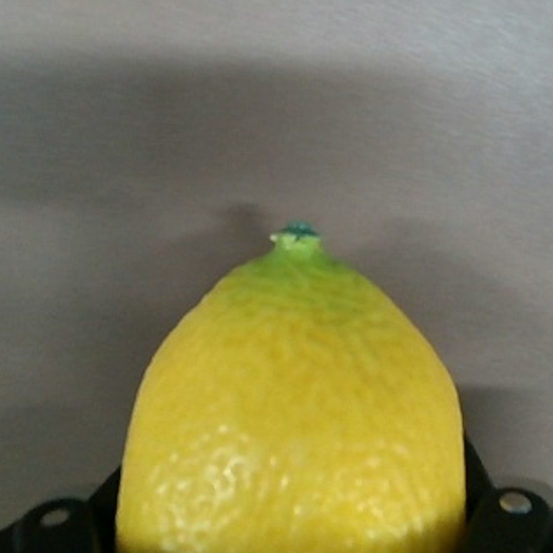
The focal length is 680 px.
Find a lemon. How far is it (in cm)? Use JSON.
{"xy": [293, 456], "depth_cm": 9.6}
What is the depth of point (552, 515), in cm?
10.8
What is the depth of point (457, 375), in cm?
15.6
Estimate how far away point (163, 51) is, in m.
0.143
